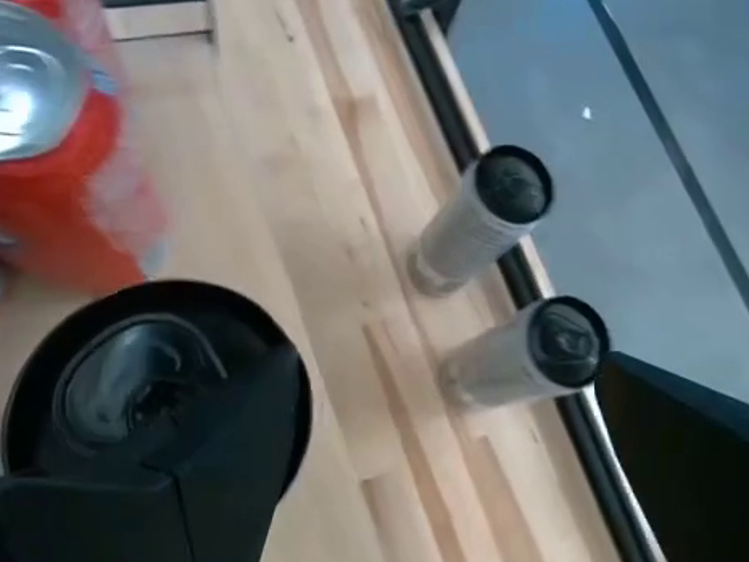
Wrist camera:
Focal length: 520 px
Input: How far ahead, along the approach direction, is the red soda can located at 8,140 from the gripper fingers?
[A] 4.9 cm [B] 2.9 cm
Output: [A]
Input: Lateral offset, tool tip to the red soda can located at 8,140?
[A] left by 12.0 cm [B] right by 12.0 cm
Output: [A]
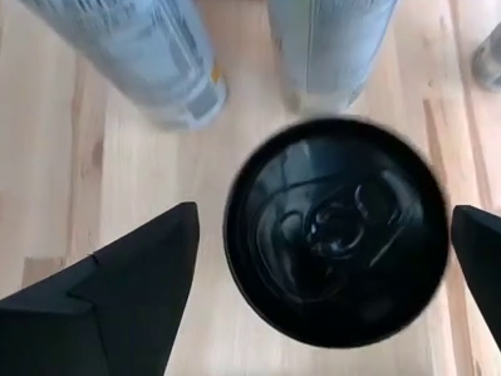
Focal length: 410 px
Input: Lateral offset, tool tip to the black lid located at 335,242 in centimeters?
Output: left by 0.1 cm
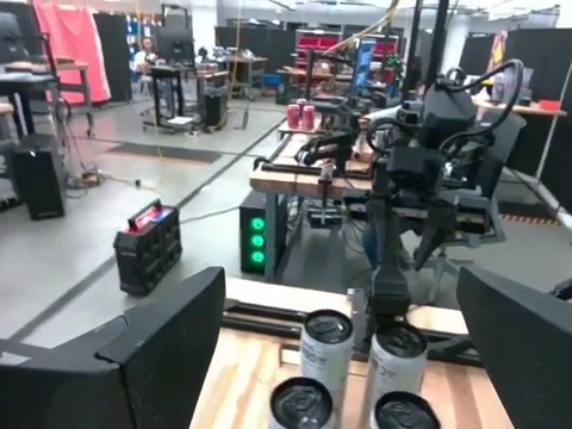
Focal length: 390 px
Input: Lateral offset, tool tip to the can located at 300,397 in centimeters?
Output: left by 1.8 cm
